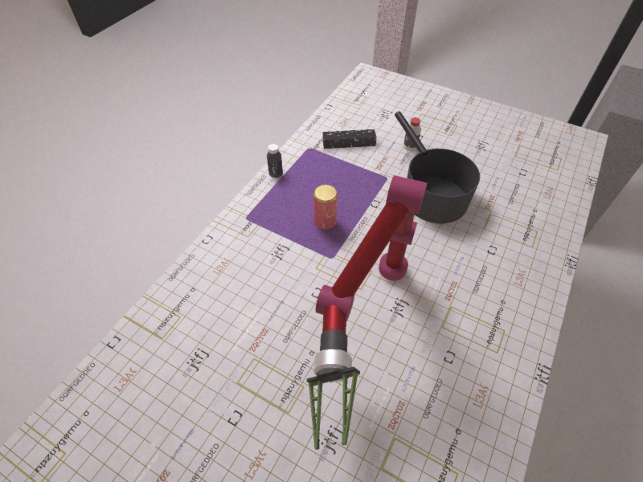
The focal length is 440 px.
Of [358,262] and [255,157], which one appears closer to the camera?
[358,262]

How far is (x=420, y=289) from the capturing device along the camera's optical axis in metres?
1.135

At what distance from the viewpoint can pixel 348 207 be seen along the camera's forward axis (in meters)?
1.310

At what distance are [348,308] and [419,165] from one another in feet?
2.218

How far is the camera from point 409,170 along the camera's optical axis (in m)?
1.243

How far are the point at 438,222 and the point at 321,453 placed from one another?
2.309ft

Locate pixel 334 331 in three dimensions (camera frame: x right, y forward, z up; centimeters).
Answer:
(2.4, 77.7, -16.1)

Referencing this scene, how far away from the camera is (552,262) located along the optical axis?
1188 mm

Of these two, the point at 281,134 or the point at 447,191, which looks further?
the point at 281,134

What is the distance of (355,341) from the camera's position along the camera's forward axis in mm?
1046

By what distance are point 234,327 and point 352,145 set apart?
2.431 feet

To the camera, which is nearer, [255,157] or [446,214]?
[446,214]

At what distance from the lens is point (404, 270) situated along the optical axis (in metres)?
1.132

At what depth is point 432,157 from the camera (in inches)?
52.04

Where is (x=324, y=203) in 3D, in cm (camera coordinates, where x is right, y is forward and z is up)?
(0.8, 116.6, 10.0)

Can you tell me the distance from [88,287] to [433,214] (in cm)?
169.4

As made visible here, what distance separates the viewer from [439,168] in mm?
1356
